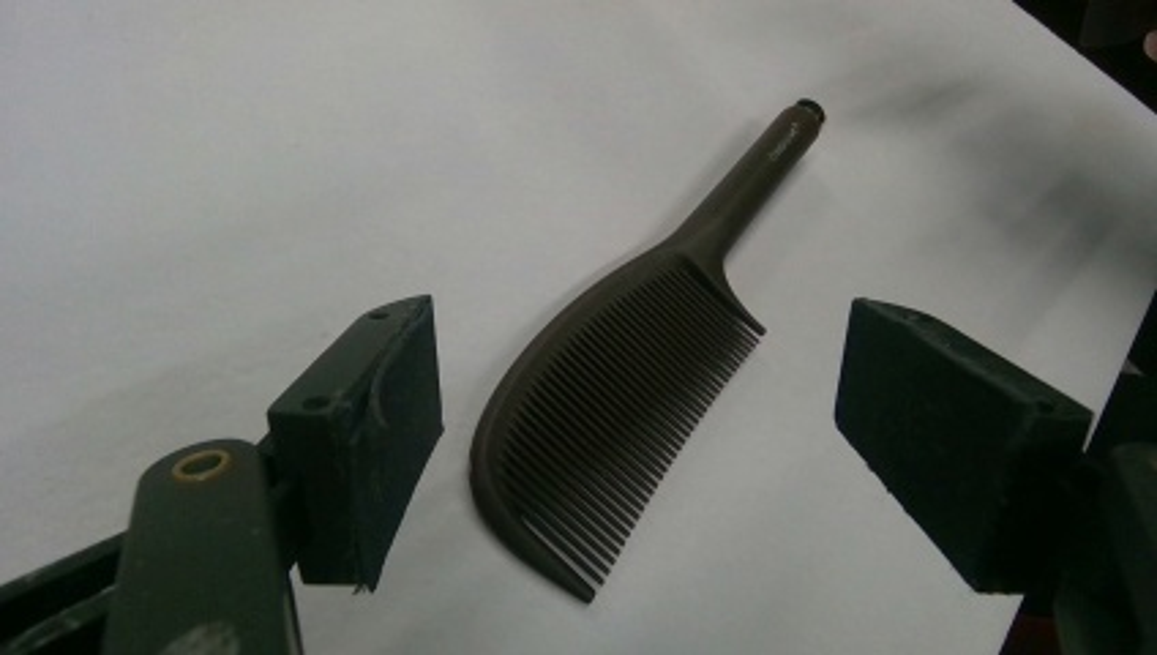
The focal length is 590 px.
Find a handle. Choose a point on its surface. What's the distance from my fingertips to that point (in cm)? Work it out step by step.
Where the fingertips would meet: at (632, 361), depth ≈ 11.2 cm
Handle: at (705, 238), depth ≈ 20.1 cm
Ahead = object depth - fingertip depth = 20.1 - 11.2 = 8.9 cm
Right of the fingertips ≈ 3.3 cm
Down from the fingertips ≈ -3.6 cm
Distance = √(ahead² + right² + down²) = √(8.9² + 3.3² + (-3.6)²) = 10.2 cm
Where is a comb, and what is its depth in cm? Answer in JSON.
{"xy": [612, 383], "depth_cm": 16.9}
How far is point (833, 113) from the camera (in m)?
0.293
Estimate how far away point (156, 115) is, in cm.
16.9
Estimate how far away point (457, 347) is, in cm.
16.4
